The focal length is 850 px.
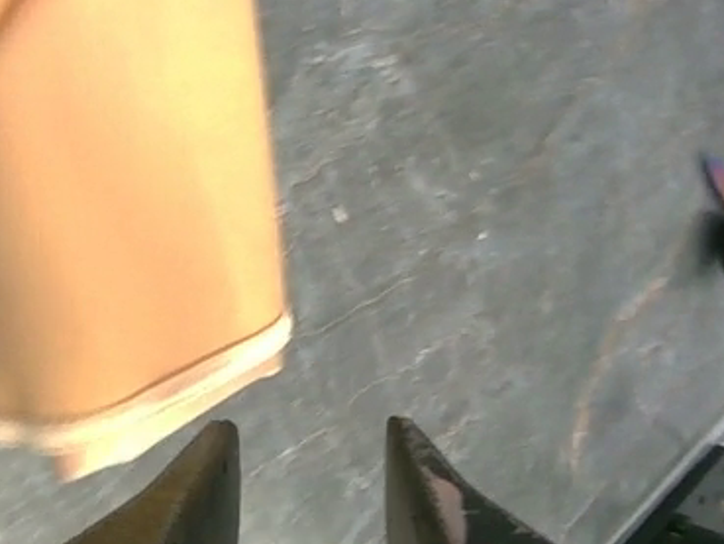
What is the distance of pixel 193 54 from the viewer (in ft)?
0.645

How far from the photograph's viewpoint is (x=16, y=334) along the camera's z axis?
0.559 feet

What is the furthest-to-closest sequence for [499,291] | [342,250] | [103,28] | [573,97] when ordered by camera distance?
[573,97] → [499,291] → [342,250] → [103,28]

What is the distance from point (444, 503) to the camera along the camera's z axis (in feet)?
0.330

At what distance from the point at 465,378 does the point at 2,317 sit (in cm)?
20.7

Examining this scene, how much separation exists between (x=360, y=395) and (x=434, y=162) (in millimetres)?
87

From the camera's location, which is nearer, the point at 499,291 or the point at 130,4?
the point at 130,4

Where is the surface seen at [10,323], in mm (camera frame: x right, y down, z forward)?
(-72, 11, 170)

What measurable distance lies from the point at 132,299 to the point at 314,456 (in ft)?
0.366

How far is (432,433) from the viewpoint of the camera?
1.070 feet

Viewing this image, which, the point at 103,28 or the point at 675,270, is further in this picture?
the point at 675,270

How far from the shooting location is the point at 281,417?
0.871 ft

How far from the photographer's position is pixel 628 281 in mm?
432

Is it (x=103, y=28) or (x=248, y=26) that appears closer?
(x=103, y=28)

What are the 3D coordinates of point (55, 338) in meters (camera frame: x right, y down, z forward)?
(-0.065, 0.014, 0.176)

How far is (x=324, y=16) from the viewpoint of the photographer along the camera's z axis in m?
0.261

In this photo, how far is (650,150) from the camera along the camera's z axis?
43.3 centimetres

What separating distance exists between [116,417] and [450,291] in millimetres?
164

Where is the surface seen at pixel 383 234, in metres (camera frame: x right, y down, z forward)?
(0.007, -0.012, 0.292)

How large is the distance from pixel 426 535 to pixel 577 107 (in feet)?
1.028

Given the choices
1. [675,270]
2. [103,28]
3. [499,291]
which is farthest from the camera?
[675,270]

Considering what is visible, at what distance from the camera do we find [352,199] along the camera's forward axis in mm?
278
